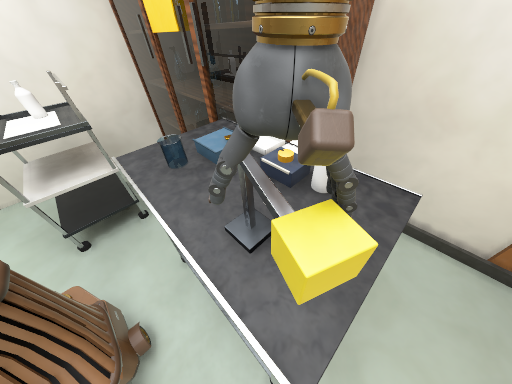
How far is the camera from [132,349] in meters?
0.903

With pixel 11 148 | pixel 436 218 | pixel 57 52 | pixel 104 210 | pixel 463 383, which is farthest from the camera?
pixel 57 52

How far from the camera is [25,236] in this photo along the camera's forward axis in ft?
5.255

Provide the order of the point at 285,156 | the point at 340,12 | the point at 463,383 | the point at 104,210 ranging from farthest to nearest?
the point at 104,210 → the point at 463,383 → the point at 285,156 → the point at 340,12

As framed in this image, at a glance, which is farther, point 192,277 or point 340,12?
point 192,277

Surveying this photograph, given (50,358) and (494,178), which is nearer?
(50,358)

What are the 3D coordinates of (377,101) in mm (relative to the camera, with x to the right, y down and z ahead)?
(785, -585, 1208)

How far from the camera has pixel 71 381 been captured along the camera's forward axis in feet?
2.160

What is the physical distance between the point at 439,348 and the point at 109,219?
2.444m

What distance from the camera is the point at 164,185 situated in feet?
2.167

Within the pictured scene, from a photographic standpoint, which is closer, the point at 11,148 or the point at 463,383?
the point at 463,383

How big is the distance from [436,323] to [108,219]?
247.1cm

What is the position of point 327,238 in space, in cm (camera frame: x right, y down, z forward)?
(6.1, 3.9, 15.8)

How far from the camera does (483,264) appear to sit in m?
1.172

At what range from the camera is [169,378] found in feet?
2.975

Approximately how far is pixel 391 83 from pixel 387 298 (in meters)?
1.285

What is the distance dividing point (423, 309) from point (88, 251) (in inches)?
90.98

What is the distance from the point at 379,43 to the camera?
1066 mm

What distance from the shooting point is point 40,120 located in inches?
49.09

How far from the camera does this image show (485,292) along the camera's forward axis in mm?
1119

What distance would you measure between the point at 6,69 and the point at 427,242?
357.3cm

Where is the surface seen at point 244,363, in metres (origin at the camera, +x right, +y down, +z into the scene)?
(-0.057, 0.857, 0.934)

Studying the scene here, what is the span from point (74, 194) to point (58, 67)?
118.4 centimetres
